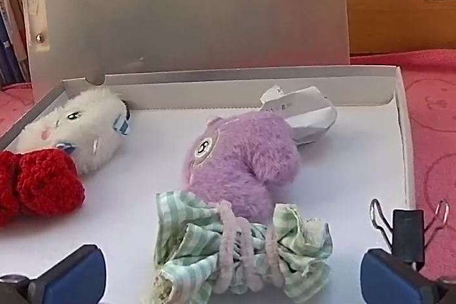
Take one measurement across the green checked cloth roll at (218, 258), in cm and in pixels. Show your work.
True span ≈ 7.9 cm
Edge pixels: (155, 250), (328, 272)
Span in the image = sqrt((328 - 155)^2 + (272 - 250)^2) = 174 px
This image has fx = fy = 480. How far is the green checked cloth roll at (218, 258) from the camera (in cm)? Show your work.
Depth = focal length * true span / span in the image = 480 * 7.9 / 174 = 21.8 cm
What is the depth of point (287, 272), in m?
0.207
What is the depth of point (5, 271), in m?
0.267
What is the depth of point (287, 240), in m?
0.210
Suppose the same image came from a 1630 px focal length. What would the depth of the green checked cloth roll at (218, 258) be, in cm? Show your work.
Depth = focal length * true span / span in the image = 1630 * 7.9 / 174 = 74.0 cm
